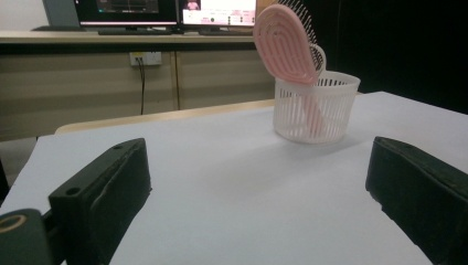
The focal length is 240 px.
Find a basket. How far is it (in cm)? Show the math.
Position in the image: (312, 107)
Opposite edges: (275, 104), (350, 108)
Apparent span = sqrt((350 - 275)^2 + (108 - 104)^2) = 75 px
Actual span: about 11.3 cm
Distance from the camera = focal length * actual span / apparent span = 240 * 11.3 / 75 = 36.2 cm
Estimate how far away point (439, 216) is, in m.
0.064
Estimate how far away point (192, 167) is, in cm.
30.7
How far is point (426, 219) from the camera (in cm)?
6.8
